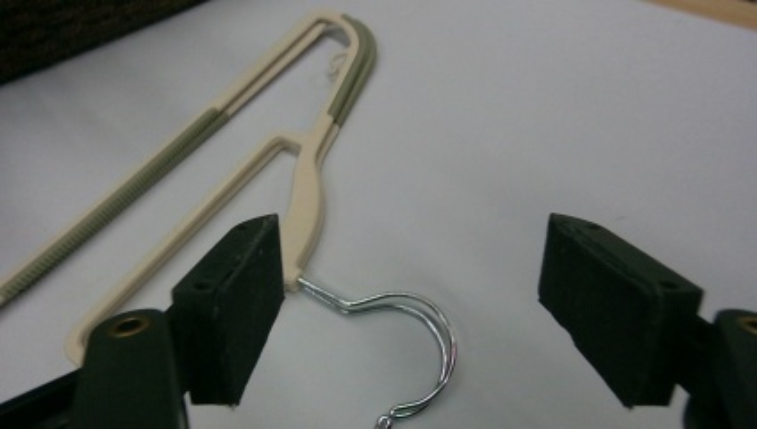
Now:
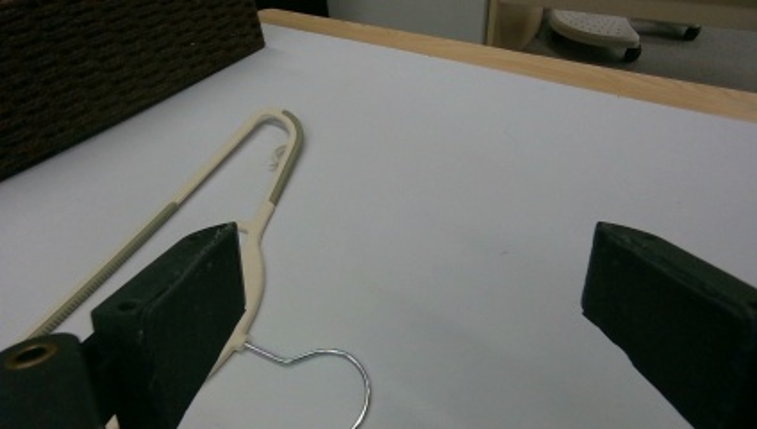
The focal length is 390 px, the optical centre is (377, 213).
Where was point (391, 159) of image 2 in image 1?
[477, 82]
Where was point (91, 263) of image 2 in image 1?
[127, 166]
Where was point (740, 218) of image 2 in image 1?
out of view
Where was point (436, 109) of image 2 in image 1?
[533, 28]
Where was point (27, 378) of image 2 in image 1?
on the gripper
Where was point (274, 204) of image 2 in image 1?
[334, 120]
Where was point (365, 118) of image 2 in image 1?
[444, 31]
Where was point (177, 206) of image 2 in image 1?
[218, 113]
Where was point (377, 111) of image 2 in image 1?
[460, 24]
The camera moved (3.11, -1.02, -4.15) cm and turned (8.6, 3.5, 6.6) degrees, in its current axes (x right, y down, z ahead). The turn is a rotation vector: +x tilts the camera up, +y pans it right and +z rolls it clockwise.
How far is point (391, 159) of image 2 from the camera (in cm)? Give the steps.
Same point in image 1: (477, 82)
Lens distortion: small
Without the rotation = (477, 82) rotated by (-8.6, -3.5, -6.6) degrees = (437, 137)
Disparity in x = 437 - 391 = 46 px
Pixels from centre = 437 - 377 = 60 px
Depth = (focal length * move right - pixels from centre * move ahead) / disparity = (390 * 3.11 - 60 * (-4.15)) / 46 = (1212.9 - (-249)) / 46 = 1461.9 / 46 = 31.8 cm
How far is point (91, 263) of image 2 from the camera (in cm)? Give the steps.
Same point in image 1: (127, 166)
Lens distortion: small
Without the rotation = (127, 166) rotated by (-8.6, -3.5, -6.6) degrees = (92, 256)
Disparity in y = 256 - 263 = -7 px, too small to triangulate
Depth by eye ≈ 26.8 cm
